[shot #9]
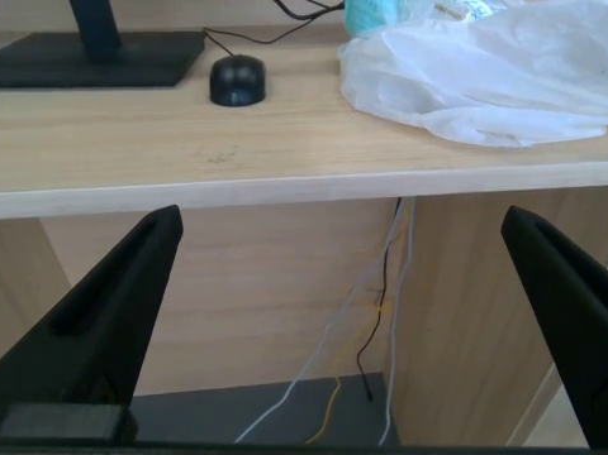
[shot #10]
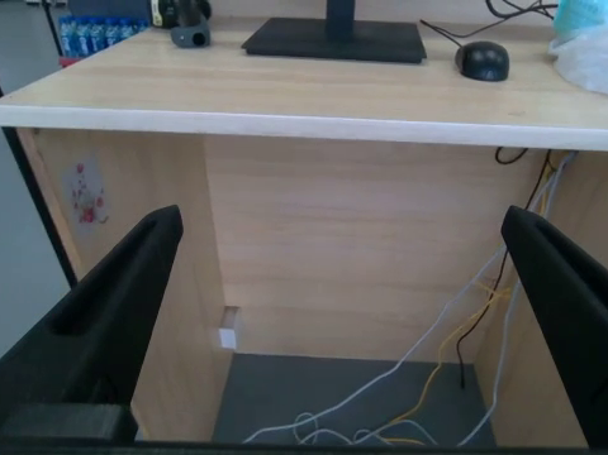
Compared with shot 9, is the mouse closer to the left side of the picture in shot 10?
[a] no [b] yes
a
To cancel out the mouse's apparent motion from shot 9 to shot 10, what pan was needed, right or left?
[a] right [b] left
a
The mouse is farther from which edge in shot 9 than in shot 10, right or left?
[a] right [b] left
a
